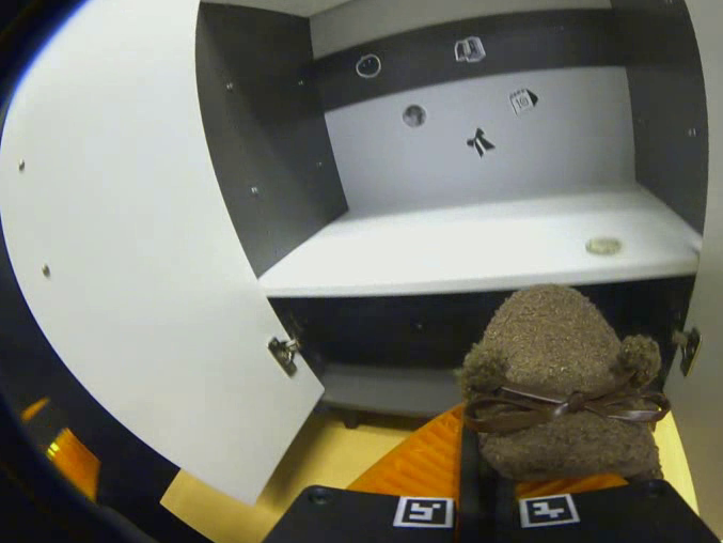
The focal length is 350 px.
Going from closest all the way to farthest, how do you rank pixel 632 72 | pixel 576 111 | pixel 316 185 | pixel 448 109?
1. pixel 632 72
2. pixel 576 111
3. pixel 448 109
4. pixel 316 185

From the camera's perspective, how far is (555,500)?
54 mm

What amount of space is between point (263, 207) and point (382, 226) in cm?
17.3

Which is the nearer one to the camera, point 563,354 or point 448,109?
point 563,354

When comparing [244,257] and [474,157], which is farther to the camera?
[474,157]

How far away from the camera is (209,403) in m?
0.313

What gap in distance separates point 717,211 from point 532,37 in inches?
15.74

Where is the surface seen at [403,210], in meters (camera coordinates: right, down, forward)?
(0.064, -0.111, 0.538)

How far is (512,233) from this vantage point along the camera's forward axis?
33.7 cm

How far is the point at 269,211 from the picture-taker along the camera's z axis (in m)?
0.452

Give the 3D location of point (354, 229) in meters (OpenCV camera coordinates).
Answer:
(-0.013, -0.071, 0.515)

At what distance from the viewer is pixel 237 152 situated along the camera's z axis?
392mm

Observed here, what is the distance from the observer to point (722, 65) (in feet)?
0.264

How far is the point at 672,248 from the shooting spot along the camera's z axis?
205 mm

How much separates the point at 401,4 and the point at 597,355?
0.597 m

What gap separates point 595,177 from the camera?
411mm

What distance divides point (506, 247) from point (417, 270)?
0.094 metres

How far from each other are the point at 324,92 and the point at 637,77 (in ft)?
1.633

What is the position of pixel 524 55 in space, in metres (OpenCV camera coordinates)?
(0.205, -0.362, 0.363)

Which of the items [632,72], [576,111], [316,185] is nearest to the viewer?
[632,72]

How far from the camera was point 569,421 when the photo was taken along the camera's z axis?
8.2 cm

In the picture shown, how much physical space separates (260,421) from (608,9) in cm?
78.3

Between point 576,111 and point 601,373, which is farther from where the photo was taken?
point 576,111
